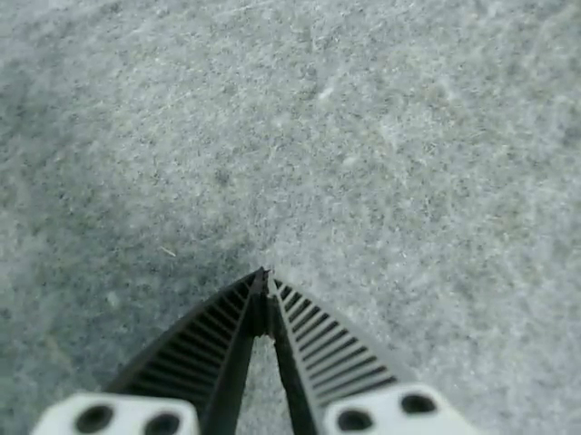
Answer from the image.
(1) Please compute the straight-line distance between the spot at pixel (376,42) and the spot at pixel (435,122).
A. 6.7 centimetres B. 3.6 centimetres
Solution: B
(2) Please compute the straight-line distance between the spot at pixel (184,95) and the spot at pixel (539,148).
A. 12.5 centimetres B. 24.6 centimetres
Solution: A
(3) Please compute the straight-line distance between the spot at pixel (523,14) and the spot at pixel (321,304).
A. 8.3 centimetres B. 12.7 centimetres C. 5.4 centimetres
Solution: B
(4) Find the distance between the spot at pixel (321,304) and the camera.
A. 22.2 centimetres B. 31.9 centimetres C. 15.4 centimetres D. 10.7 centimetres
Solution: D
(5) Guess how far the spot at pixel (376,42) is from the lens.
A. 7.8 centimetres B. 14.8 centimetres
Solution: B
